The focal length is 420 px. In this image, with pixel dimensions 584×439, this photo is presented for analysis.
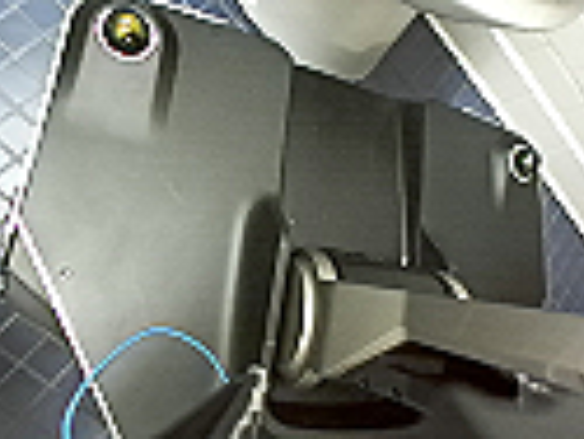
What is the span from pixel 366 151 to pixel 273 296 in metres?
0.260

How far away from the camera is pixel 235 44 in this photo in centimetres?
46.9

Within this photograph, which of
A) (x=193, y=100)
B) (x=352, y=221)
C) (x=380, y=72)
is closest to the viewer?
(x=193, y=100)

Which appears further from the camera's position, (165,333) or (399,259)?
(399,259)

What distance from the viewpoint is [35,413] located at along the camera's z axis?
0.612 metres

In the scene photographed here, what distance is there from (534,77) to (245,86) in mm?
841

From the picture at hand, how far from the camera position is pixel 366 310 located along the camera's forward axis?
297mm

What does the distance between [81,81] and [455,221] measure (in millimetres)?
456

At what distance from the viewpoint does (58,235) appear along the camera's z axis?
0.366 meters

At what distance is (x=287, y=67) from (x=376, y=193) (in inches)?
7.46

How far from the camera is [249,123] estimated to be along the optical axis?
45.6cm

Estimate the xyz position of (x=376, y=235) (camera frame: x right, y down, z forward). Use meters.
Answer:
(0.106, 0.021, 0.523)

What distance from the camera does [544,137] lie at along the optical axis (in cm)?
103.7

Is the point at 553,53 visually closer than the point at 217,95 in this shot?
No

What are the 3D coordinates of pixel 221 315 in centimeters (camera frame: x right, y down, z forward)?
(-6.7, 9.2, 40.1)

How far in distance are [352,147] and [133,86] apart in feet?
0.884

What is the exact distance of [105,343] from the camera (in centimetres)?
36.0

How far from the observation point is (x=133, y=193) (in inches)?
15.66

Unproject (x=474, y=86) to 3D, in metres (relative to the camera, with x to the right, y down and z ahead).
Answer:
(0.426, -0.312, 0.966)

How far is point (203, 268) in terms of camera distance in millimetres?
405

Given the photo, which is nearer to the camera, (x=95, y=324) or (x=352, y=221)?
(x=95, y=324)

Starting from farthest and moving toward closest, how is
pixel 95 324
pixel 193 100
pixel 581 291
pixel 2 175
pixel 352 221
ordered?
1. pixel 581 291
2. pixel 2 175
3. pixel 352 221
4. pixel 193 100
5. pixel 95 324

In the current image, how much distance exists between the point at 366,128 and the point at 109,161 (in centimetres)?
32.7
